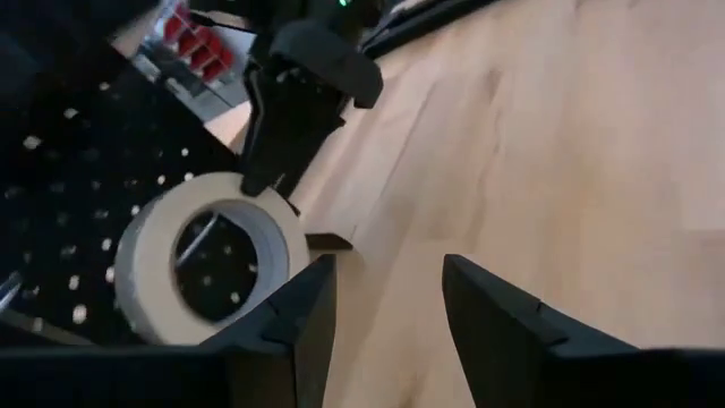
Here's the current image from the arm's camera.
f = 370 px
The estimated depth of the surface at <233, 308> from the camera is twenty-seven centimetres.
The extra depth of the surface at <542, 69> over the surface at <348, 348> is six centimetres.
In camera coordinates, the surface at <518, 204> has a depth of twenty-two centimetres.
